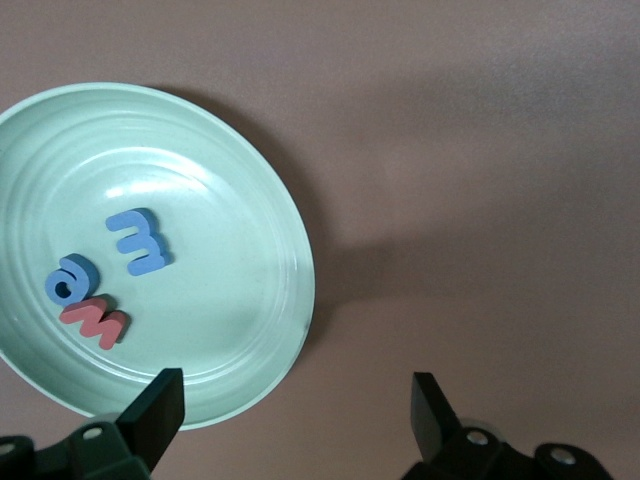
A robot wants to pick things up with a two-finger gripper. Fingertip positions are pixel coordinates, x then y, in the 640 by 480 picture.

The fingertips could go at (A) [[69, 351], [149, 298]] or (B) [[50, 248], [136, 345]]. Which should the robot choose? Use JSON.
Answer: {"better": "B", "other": "blocked"}

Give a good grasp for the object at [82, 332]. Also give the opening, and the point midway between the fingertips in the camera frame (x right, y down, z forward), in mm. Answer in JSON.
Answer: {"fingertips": [[42, 259], [132, 347]], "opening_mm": 75, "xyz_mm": [-143, 37, 236]}

